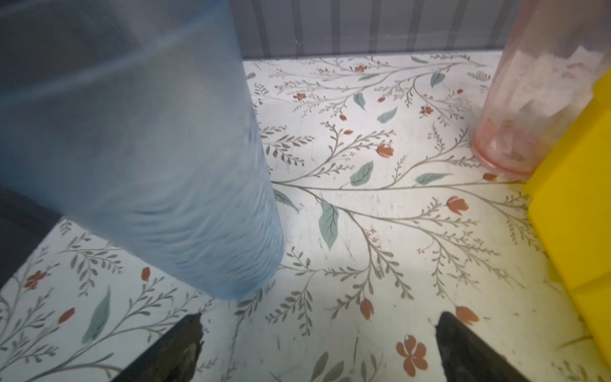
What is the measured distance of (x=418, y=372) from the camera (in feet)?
0.404

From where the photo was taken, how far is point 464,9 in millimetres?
312

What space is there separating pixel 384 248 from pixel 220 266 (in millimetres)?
107

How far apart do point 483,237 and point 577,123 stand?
0.079 meters

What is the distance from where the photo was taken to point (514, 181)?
0.183m

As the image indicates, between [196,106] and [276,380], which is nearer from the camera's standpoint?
[196,106]

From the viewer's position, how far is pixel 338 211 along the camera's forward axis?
18.7 centimetres

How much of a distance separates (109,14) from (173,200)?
78mm

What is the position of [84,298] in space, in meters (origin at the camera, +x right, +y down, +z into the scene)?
(-0.151, 0.069, 0.173)

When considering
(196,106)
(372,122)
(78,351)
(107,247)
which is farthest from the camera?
(372,122)

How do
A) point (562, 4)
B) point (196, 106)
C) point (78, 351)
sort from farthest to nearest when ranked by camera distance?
point (78, 351), point (562, 4), point (196, 106)

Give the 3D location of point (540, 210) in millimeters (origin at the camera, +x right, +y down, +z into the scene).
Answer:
(155, 12, 151)

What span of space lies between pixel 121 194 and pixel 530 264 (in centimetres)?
21.4

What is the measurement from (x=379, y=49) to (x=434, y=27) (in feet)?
0.258

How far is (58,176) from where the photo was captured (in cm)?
5.9

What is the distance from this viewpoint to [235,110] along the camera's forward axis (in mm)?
78

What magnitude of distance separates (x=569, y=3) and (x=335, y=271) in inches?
7.58

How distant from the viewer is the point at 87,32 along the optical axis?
0.312ft

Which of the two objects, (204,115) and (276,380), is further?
(276,380)

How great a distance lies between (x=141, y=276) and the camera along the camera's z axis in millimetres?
177

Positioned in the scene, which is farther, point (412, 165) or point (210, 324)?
point (412, 165)

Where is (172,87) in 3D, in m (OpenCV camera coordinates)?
(-0.031, -0.023, 0.057)

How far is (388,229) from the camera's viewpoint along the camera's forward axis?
17.3 cm
